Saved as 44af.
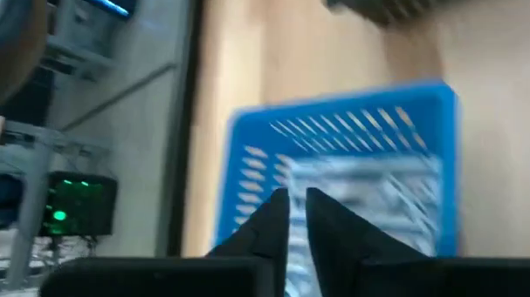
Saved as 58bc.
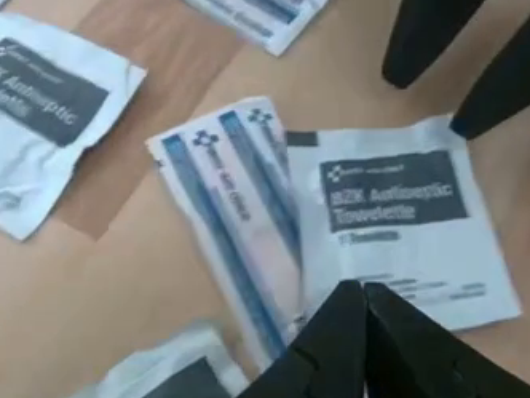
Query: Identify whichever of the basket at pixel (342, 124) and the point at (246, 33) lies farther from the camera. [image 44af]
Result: The point at (246, 33)
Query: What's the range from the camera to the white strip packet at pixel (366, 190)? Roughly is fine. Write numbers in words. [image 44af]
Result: Fifteen centimetres
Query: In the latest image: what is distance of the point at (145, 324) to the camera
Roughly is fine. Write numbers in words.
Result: Thirteen centimetres
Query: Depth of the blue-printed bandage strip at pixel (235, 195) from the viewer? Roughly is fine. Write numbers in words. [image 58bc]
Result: Fourteen centimetres
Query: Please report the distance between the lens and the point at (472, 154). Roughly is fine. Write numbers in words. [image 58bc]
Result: Fourteen centimetres
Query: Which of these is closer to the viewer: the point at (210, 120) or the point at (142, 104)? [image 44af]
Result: The point at (210, 120)
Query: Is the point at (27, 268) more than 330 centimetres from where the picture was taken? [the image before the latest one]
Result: No
